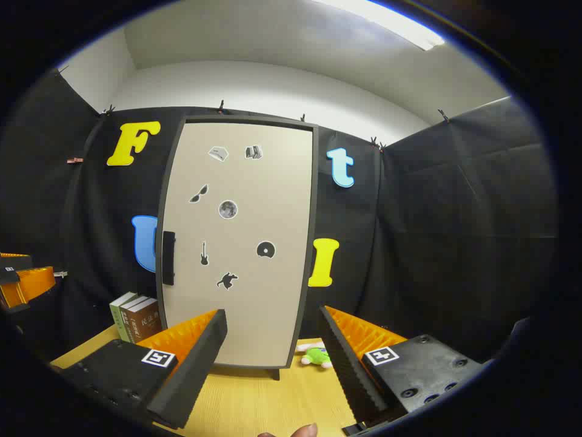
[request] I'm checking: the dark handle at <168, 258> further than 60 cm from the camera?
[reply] no
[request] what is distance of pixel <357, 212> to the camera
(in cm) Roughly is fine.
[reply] about 123 cm
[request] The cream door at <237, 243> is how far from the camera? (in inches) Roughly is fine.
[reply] about 17 in
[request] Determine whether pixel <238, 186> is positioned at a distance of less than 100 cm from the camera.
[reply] yes
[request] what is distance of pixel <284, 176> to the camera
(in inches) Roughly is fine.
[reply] about 19 in
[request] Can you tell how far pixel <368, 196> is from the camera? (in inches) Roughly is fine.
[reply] about 50 in
